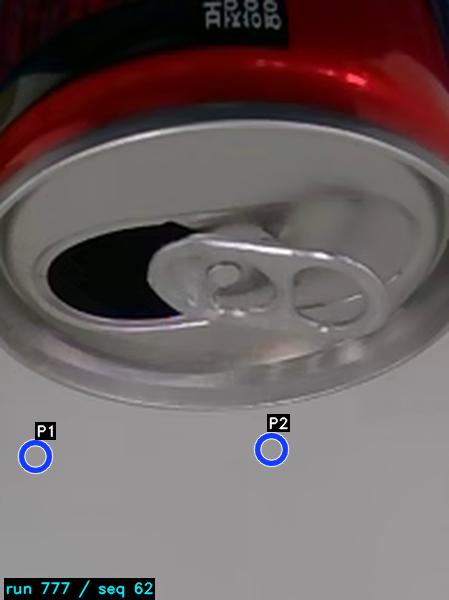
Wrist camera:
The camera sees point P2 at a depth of 0.209 meters.
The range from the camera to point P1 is 0.244 meters.
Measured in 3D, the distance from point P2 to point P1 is 0.073 meters.
